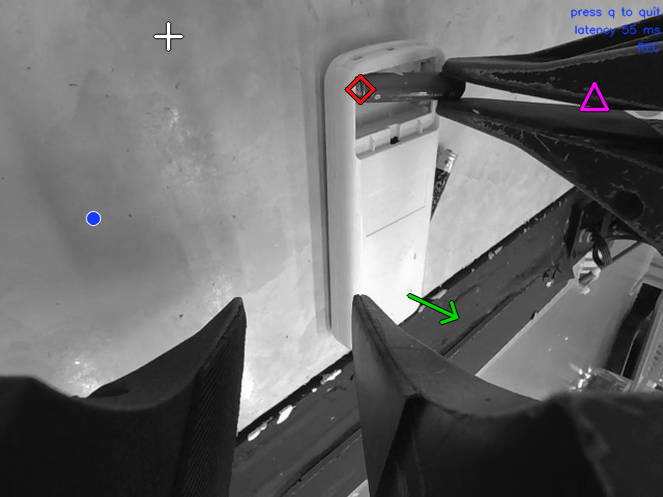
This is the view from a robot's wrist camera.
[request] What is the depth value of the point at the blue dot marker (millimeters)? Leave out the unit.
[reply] 121
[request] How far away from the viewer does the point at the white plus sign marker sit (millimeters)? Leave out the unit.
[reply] 117
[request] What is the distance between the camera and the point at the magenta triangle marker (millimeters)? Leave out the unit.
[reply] 124
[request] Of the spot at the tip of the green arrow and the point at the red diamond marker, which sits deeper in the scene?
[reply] spot at the tip of the green arrow
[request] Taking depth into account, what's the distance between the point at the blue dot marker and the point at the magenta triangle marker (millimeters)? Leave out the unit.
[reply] 141
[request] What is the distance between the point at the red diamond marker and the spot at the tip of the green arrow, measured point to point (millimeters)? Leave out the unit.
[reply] 208
